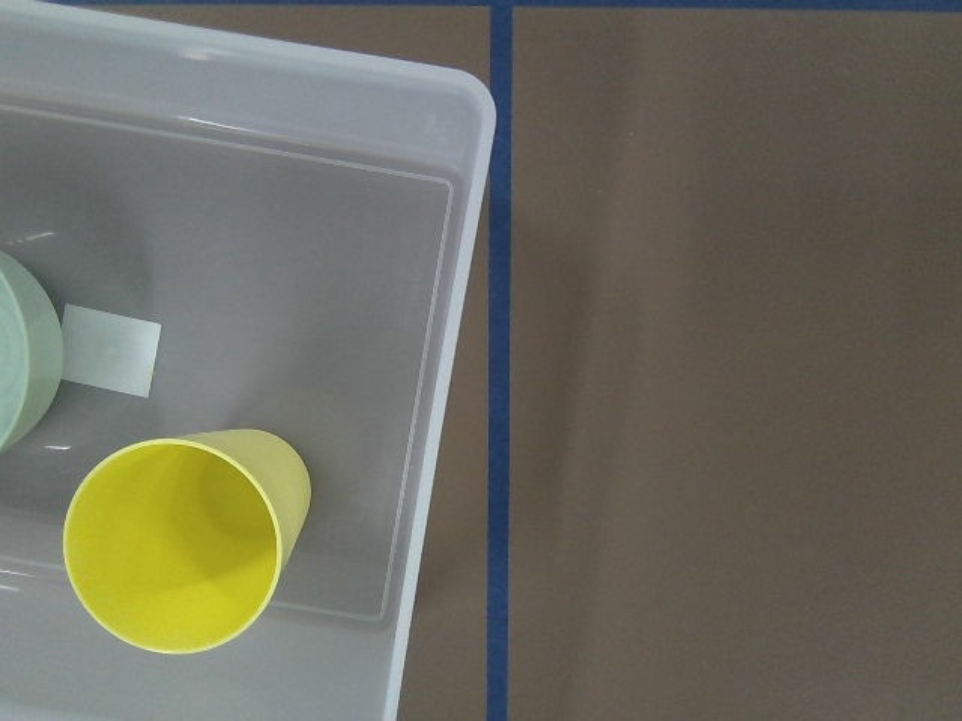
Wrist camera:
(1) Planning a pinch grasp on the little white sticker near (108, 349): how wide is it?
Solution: The little white sticker near (108, 349): about 43mm.
